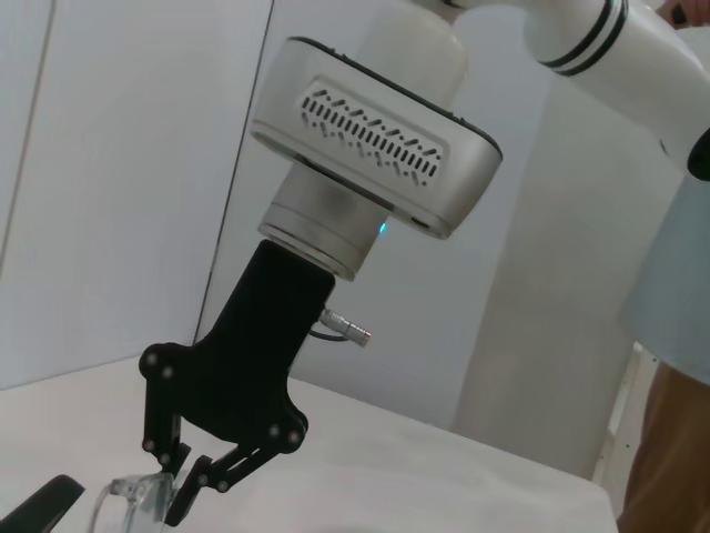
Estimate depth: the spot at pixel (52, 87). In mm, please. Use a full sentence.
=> The z-distance from the camera to the spot at pixel (52, 87) is 582 mm.
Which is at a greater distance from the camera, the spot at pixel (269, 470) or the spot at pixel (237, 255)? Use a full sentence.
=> Checking the spot at pixel (269, 470) against the spot at pixel (237, 255), the farther from the camera turns out to be the spot at pixel (237, 255).
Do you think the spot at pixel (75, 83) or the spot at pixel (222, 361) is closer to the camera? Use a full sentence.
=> Between the spot at pixel (75, 83) and the spot at pixel (222, 361), the one that comes first in depth is the spot at pixel (222, 361).
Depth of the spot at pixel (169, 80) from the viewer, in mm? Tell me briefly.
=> The depth of the spot at pixel (169, 80) is 740 mm.
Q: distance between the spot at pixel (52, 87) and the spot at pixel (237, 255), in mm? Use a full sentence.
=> Between the spot at pixel (52, 87) and the spot at pixel (237, 255), the distance is 413 mm.
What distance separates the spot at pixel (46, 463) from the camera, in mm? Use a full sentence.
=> The depth at the spot at pixel (46, 463) is 531 mm.
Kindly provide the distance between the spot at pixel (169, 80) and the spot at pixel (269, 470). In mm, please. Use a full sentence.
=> The spot at pixel (269, 470) lies at a distance from the spot at pixel (169, 80) of about 425 mm.
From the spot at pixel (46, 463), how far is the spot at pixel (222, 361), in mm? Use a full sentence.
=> The distance from the spot at pixel (46, 463) to the spot at pixel (222, 361) is 292 mm.
